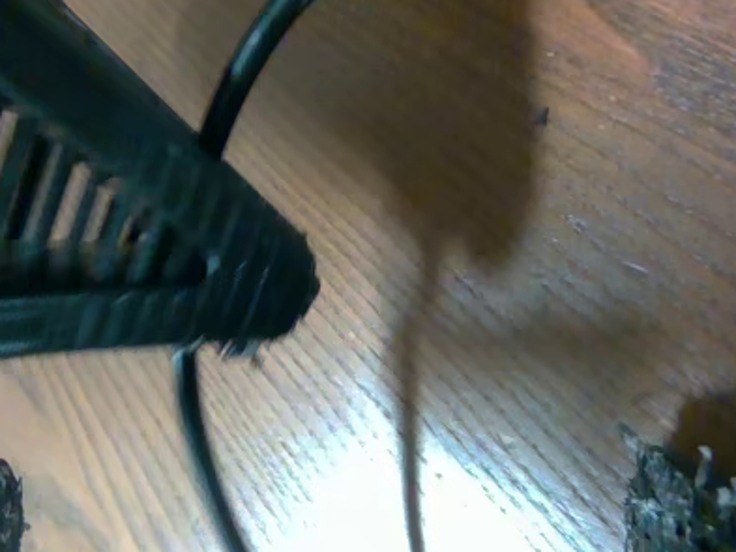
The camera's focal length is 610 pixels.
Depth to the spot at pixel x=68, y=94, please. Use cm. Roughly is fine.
7 cm
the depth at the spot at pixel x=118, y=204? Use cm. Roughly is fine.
8 cm
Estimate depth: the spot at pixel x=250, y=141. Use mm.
159 mm
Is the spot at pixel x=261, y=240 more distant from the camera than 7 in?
nope
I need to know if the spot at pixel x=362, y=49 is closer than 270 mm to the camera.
yep
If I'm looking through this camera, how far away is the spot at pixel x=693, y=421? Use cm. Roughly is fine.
10 cm
